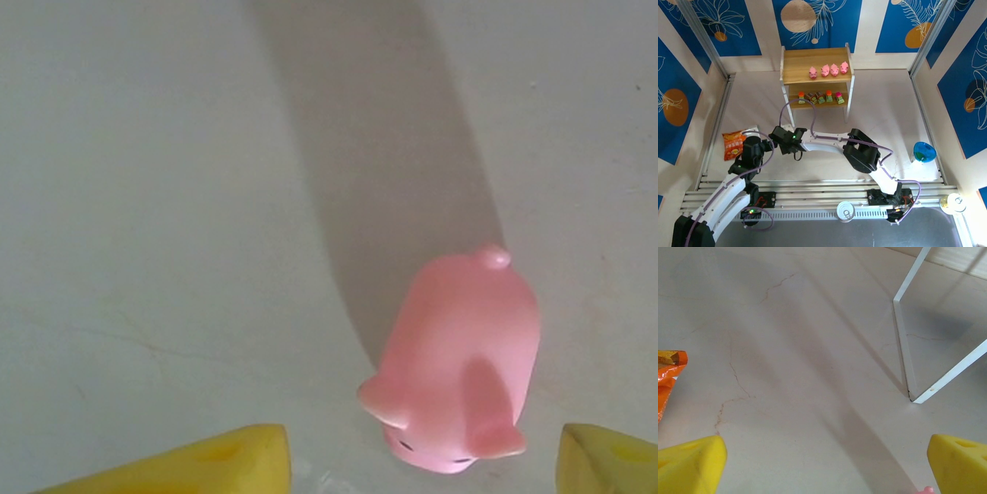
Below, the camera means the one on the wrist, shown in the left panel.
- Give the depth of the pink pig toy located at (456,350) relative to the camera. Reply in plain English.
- 10.6 centimetres or so.
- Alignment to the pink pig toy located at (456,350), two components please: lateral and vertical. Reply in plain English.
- 0.6 centimetres right and 0.8 centimetres up.
